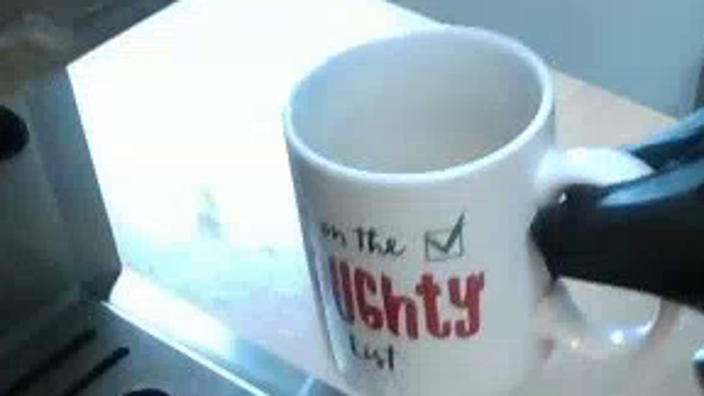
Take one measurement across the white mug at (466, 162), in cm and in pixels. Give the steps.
True size ≈ 11.5 cm
Edge pixels: (439, 28), (514, 392)
Size in pixels = √((514 − 439)² + (392 − 28)²) = 372 px
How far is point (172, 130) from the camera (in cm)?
68.4
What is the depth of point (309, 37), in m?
0.744
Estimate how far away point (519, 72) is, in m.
0.445
